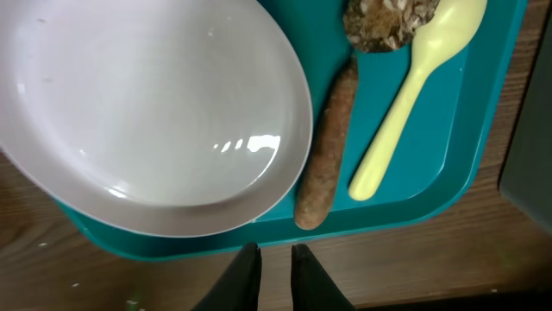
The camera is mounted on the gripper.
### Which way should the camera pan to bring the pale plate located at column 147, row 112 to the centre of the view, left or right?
left

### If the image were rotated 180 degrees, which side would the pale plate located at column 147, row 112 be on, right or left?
right

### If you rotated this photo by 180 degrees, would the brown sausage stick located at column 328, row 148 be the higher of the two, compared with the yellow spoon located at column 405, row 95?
yes

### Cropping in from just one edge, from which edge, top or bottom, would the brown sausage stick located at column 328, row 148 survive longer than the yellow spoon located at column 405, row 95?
top

